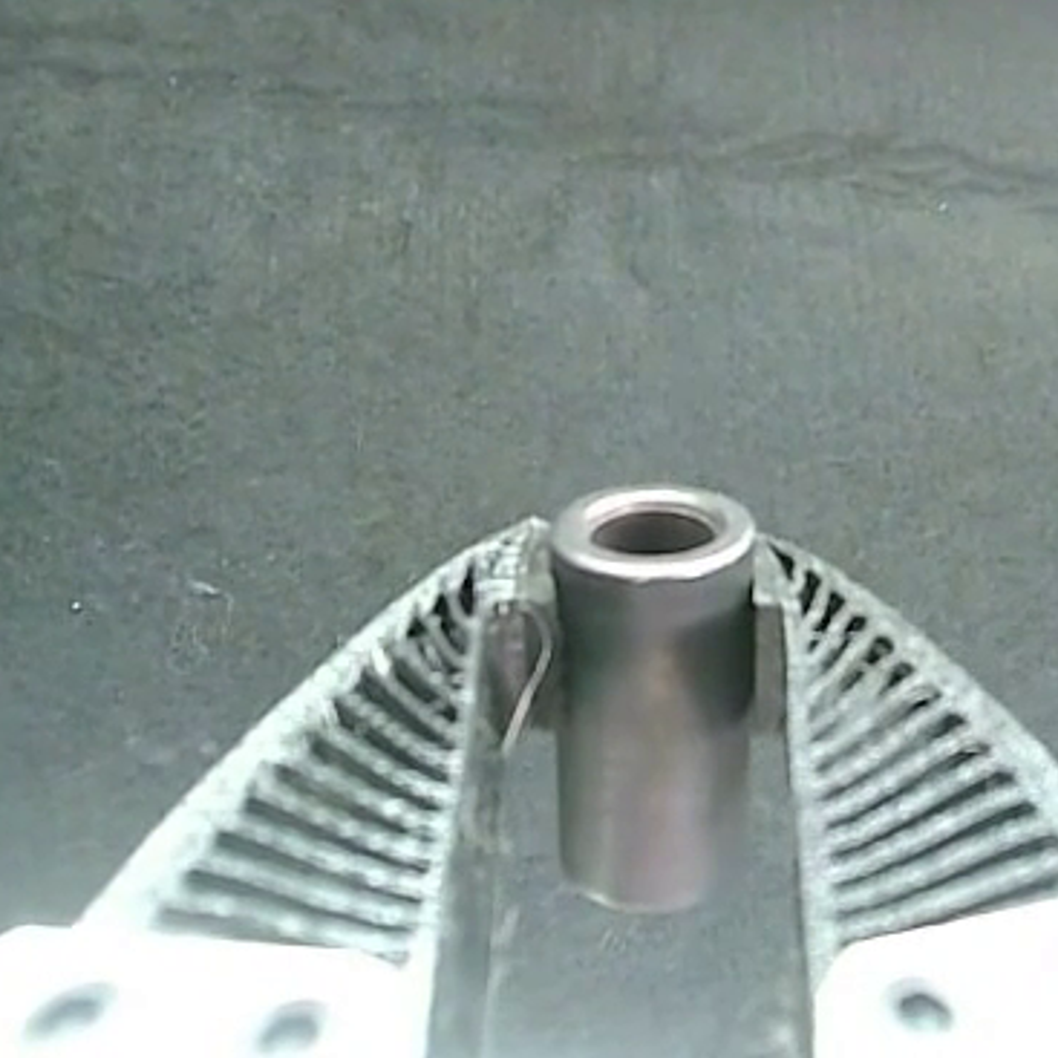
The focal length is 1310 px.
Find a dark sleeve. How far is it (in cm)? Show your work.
Position in the image: (650, 733)
Edge pixels: (655, 488), (655, 912)
Size in pixels = 912 - 488 = 424 px
True size ≈ 4.2 cm
Depth = focal length * true size / size in pixels = 1310 * 4.2 / 424 = 13.0 cm
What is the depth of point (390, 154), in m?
0.30
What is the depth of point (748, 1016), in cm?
25.3
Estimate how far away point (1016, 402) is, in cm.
33.3
